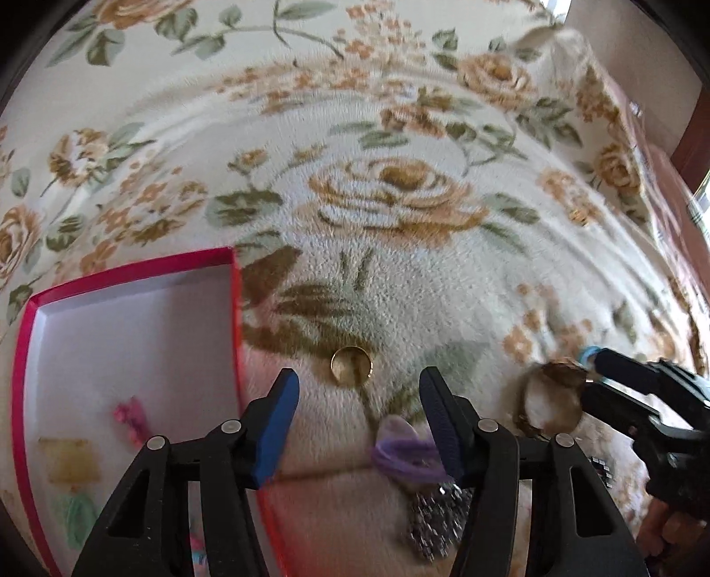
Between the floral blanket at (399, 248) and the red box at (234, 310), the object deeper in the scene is the floral blanket.
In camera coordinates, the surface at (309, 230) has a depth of 7.1 inches.
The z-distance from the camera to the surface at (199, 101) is 8.9 inches.
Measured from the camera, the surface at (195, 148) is 8.6 inches away.
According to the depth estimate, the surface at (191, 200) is 7.4 inches from the camera.
